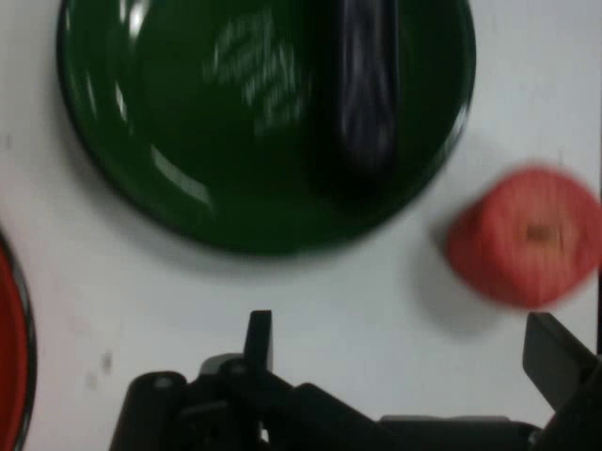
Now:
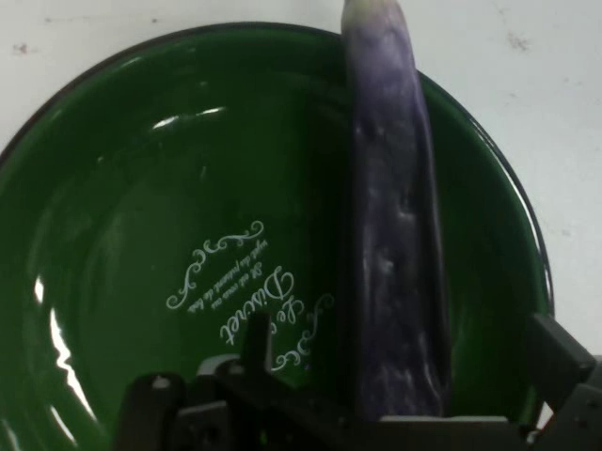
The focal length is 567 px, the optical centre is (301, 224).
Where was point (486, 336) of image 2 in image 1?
[430, 91]
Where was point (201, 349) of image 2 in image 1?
[227, 98]
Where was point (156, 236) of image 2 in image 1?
[192, 14]
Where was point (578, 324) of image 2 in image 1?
[500, 93]
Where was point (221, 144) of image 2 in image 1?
out of view
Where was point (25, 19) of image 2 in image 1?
out of view
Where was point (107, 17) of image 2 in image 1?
out of view
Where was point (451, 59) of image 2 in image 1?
out of view
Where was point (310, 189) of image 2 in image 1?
out of view
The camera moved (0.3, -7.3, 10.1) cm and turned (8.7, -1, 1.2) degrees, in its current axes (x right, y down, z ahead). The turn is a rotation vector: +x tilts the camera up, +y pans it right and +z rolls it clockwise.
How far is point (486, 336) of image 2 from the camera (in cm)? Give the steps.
Match in image 1: (430, 91)
Lens distortion: small
With the camera's turn undone = (430, 91) rotated by (-8.7, 1, -1.2) degrees = (435, 176)
Parallax in y = 176 - 336 = -160 px
Pixels from centre = 176 - 224 = -48 px
Depth = (focal length × move down - pixels from centre × move ahead) / parallax = (567 × (-7.3) - (-48) × 10.1) / (-160) = (-4139.1 - (-484.8)) / (-160) = -3654.3 / (-160) = 22.8 cm
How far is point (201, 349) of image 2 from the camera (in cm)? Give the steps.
Match in image 1: (227, 98)
Lens distortion: small
With the camera's turn undone = (227, 98) rotated by (-8.7, 1, -1.2) degrees = (237, 188)
Parallax in y = 188 - 349 = -161 px
Pixels from centre = 188 - 224 = -36 px
Depth = (focal length × move down - pixels from centre × move ahead) / parallax = (567 × (-7.3) - (-36) × 10.1) / (-161) = (-4139.1 - (-363.6)) / (-161) = -3775.5 / (-161) = 23.5 cm
